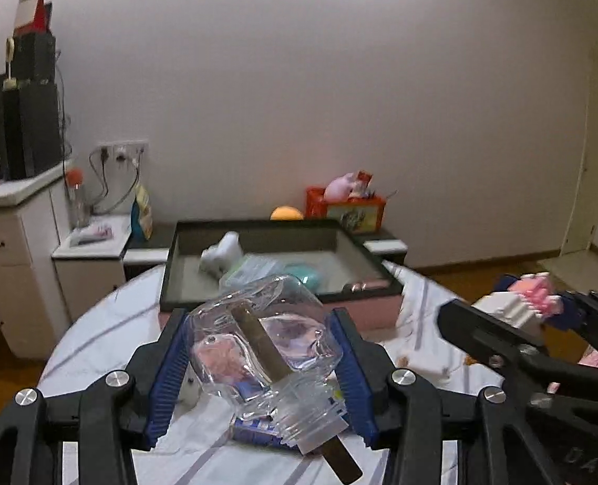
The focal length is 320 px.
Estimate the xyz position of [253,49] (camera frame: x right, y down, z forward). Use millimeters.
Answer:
(-177, -838, 1213)

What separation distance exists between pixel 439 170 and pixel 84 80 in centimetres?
188.3

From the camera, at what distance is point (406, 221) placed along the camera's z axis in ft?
5.885

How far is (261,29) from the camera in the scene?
1.184 m

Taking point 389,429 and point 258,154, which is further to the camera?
point 258,154

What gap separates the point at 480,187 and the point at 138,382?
86.94 inches

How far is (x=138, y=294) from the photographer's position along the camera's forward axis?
40.1 cm

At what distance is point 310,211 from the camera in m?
1.497

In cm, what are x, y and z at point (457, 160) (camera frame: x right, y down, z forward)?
(96.0, -47.2, 173.0)

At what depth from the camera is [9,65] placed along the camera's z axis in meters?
0.693

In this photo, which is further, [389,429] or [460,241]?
[460,241]

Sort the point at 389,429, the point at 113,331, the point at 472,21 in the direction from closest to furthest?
the point at 389,429
the point at 113,331
the point at 472,21

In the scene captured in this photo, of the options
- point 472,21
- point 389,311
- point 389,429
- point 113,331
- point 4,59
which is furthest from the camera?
point 472,21

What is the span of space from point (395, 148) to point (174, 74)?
1.137 metres

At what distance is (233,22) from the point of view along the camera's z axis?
113.7 cm

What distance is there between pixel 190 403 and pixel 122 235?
3.644 ft

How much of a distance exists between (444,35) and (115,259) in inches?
76.82

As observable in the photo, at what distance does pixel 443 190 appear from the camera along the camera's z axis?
178.3cm

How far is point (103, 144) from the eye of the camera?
3.931 feet

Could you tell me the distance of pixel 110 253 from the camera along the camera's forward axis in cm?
103.8

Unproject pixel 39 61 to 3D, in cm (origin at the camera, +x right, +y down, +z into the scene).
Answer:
(-96.2, -69.7, 78.1)

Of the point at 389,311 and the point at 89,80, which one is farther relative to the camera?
the point at 89,80

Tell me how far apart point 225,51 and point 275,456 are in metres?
1.416
